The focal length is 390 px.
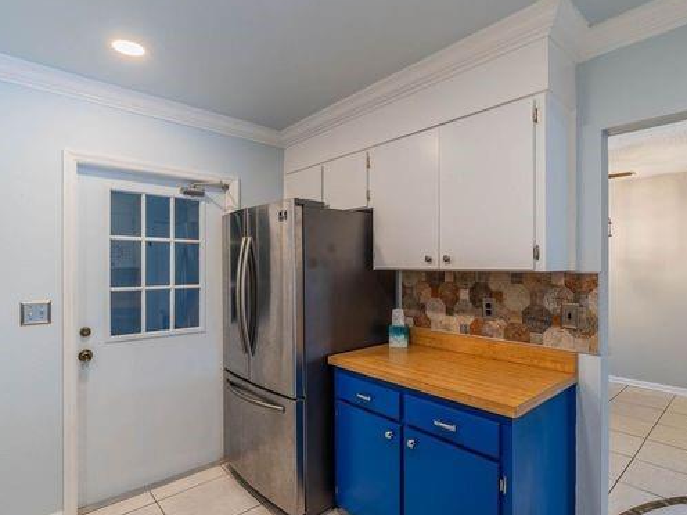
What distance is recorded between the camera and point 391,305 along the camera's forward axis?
8.50ft

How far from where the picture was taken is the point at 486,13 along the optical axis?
1643mm

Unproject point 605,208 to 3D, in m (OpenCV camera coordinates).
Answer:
(1.22, -0.22, 1.75)

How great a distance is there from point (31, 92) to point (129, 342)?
1.47 meters

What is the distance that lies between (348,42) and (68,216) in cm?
177

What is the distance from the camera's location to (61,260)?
2.25 m

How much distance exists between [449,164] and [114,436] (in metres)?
2.50

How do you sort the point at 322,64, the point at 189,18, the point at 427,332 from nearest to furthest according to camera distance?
the point at 189,18
the point at 322,64
the point at 427,332

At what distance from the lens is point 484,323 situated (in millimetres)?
2217

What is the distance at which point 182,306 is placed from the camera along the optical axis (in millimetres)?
2717

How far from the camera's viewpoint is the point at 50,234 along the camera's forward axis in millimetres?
2214

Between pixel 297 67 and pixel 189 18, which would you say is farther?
pixel 297 67

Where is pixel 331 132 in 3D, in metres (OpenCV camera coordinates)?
(-0.07, -0.85, 2.72)

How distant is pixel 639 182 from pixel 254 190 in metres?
4.28

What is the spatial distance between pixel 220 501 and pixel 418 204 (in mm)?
2099

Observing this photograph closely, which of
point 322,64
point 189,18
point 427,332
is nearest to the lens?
point 189,18

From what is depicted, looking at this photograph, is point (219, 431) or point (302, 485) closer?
point (302, 485)

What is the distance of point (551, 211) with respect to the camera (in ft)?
5.40

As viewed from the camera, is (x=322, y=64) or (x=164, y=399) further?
(x=164, y=399)

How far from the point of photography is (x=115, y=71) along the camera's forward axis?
7.25ft

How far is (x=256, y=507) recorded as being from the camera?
90.9 inches

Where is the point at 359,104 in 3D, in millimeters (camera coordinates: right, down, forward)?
(110, -929, 2419)

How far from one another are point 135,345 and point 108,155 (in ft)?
3.80
